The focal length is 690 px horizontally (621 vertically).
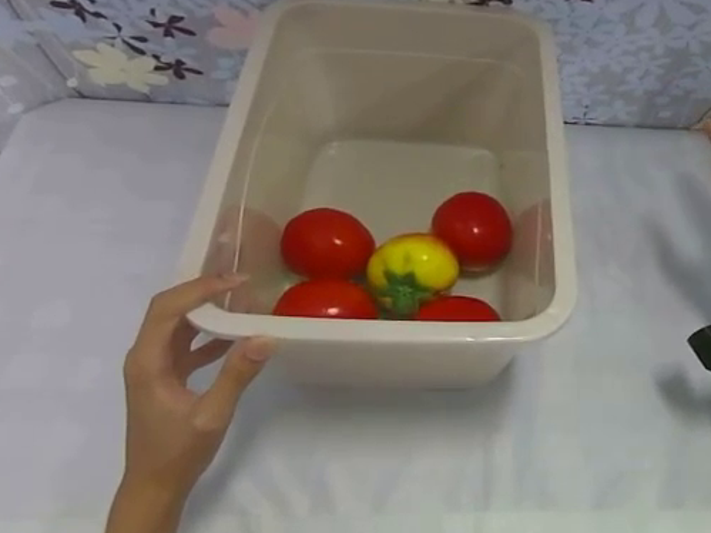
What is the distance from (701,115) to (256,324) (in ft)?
1.721

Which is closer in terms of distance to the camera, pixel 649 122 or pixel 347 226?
pixel 347 226

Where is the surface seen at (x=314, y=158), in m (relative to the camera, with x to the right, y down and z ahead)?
(-0.040, -0.115, 0.682)

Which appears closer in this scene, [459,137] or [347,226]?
[347,226]

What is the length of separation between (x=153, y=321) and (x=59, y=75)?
42.2 centimetres

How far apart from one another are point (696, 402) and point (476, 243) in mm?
228

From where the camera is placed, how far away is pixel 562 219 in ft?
1.392

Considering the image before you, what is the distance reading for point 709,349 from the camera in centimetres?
45.6

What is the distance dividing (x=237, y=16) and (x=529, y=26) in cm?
24.5

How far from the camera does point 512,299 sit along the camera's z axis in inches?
22.41

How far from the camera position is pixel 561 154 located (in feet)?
1.479

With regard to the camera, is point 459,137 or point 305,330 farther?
point 459,137

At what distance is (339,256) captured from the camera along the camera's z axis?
56.6cm

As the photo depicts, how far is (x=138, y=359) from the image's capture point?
0.413m

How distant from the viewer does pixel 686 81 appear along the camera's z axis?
0.590m

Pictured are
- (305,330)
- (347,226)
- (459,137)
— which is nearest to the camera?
(305,330)

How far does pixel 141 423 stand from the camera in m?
0.416

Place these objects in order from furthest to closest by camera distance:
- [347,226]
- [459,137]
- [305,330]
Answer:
[459,137] → [347,226] → [305,330]

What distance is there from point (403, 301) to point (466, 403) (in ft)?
0.329

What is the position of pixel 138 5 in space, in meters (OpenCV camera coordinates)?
(-0.177, -0.240, 0.595)

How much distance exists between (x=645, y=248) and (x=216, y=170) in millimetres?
384

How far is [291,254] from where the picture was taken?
22.73 inches

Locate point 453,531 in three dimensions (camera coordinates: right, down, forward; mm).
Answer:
(70, 202, 504)
